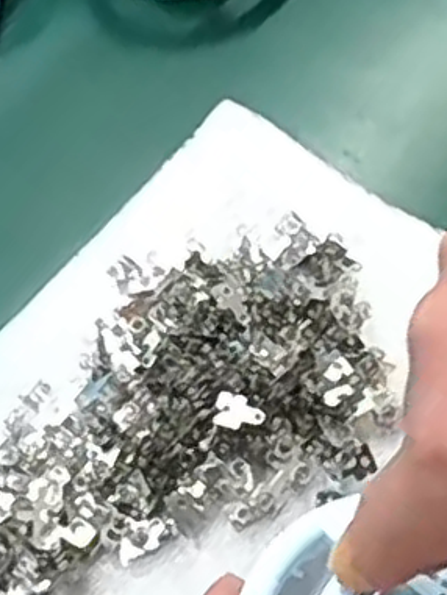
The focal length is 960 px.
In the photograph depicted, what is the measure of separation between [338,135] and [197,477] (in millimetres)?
159

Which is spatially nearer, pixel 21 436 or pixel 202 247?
pixel 21 436

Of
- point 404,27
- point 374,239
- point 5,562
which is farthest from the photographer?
point 404,27

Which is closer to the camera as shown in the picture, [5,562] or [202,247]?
[5,562]

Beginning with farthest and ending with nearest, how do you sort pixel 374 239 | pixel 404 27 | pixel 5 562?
pixel 404 27, pixel 374 239, pixel 5 562

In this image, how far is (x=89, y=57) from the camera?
0.444 meters

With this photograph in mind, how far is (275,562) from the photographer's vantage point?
0.929 ft

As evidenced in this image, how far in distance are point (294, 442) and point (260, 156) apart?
12.2cm

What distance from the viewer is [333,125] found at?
39.7 centimetres

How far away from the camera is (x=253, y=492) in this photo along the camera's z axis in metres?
0.307

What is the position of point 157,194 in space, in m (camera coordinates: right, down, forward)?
(-0.026, -0.040, 0.373)

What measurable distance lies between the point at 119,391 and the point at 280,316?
60mm

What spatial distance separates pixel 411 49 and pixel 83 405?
0.696ft

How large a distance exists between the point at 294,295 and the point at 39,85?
18.2 cm

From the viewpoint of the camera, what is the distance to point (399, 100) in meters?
0.402

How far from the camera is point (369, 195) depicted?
367mm

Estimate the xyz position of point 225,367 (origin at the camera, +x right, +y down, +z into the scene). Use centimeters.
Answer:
(0.1, 2.3, 31.8)

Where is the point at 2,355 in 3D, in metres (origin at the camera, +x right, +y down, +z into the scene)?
(-0.082, 0.021, 0.349)

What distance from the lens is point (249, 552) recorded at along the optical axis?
301mm

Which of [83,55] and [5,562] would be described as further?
[83,55]

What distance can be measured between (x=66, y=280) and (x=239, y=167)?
0.260ft

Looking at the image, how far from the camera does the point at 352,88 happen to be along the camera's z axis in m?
0.410

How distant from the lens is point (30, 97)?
1.431 feet
